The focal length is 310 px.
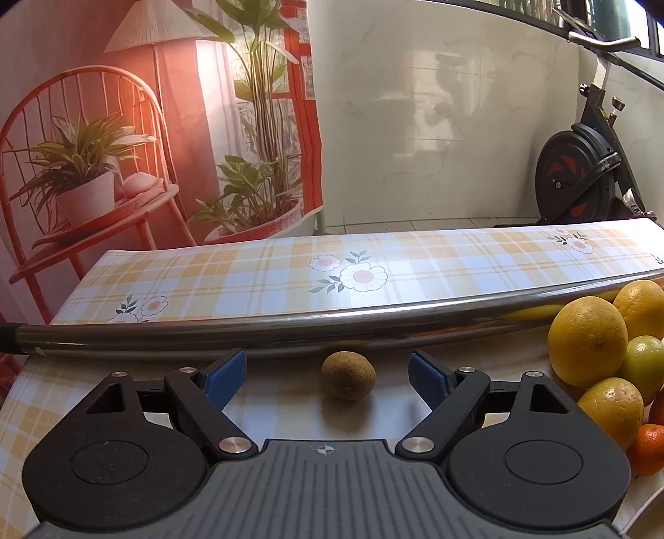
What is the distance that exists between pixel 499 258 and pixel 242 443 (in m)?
0.278

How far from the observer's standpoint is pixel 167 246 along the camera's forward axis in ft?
2.257

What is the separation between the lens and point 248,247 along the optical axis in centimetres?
31.3

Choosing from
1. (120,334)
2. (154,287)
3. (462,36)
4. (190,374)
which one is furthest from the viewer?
(462,36)

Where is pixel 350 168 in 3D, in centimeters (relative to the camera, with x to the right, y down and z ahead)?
(9.8, -44.9, 118.3)

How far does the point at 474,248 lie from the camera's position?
0.280 m

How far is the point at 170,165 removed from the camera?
62.2 centimetres

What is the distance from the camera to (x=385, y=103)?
1.039m

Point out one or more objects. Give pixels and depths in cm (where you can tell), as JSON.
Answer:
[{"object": "small orange", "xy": [650, 450]}, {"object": "small brown fruit", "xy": [349, 375], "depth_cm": 15.2}, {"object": "long steel pole", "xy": [291, 328], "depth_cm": 17.6}]

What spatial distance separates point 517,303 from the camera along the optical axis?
0.173 metres

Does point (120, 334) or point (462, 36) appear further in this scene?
point (462, 36)

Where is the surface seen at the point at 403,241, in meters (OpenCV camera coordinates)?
(0.076, -0.039, 0.300)

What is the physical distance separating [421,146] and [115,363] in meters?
1.267

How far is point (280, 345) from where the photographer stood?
0.176m

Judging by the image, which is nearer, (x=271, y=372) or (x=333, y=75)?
(x=271, y=372)

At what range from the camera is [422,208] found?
51.80 inches

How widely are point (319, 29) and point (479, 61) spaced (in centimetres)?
65.3

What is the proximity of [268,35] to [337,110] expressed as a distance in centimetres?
44.9
